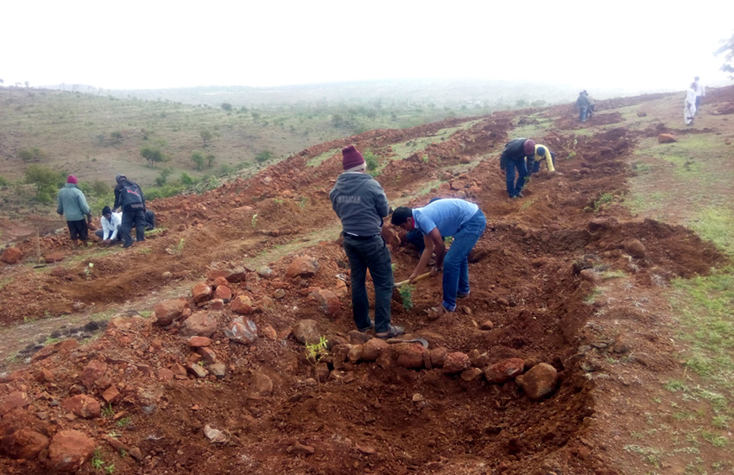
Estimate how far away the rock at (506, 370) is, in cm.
351.4
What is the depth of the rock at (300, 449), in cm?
290.6
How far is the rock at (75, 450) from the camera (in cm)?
277.0
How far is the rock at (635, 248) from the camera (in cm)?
517.6
